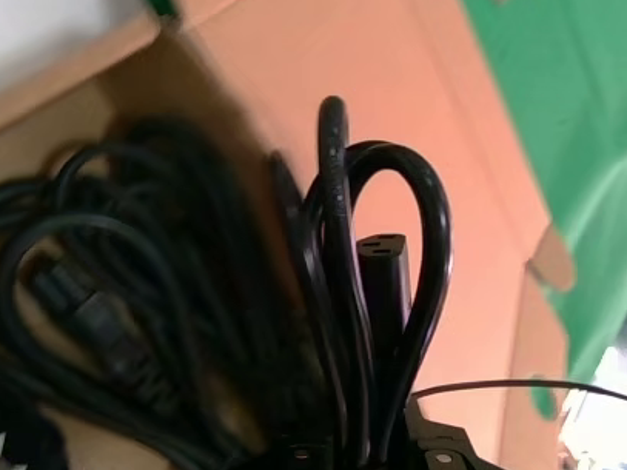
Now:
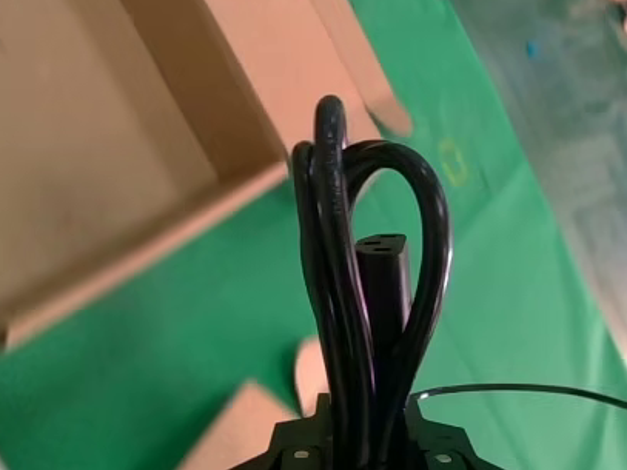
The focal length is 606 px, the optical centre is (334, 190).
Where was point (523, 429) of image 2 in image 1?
[590, 42]
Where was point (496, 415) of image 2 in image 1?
[565, 15]
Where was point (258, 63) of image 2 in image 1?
out of view
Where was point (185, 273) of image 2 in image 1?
out of view
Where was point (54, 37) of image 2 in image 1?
out of view
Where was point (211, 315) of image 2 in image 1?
out of view
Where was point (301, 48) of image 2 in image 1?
out of view
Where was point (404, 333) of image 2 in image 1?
on the gripper
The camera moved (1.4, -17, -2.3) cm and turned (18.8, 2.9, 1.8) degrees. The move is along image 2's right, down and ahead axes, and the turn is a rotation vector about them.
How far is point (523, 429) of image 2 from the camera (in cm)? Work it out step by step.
In image 1: (590, 42)
Lens distortion: small
Without the rotation = (590, 42) rotated by (-18.8, -2.9, -1.8) degrees = (547, 238)
Disparity in y = 238 − 429 = -191 px
Pixels from centre = 238 − 190 = 48 px
Depth = (focal length × move down − pixels from centre × move ahead) ÷ disparity = (606 × (-17) − 48 × (-2.3)) ÷ (-191) = (-10302 − (-110.4)) ÷ (-191) = -10191.6 ÷ (-191) = 53.4 cm
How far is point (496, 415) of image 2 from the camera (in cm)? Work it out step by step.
In image 1: (565, 15)
Lens distortion: small
Without the rotation = (565, 15) rotated by (-18.8, -2.9, -1.8) degrees = (520, 213)
Disparity in y = 213 − 415 = -202 px
Pixels from centre = 213 − 190 = 23 px
Depth = (focal length × move down − pixels from centre × move ahead) ÷ disparity = (606 × (-17) − 23 × (-2.3)) ÷ (-202) = (-10302 − (-52.9)) ÷ (-202) = -10249.1 ÷ (-202) = 50.7 cm
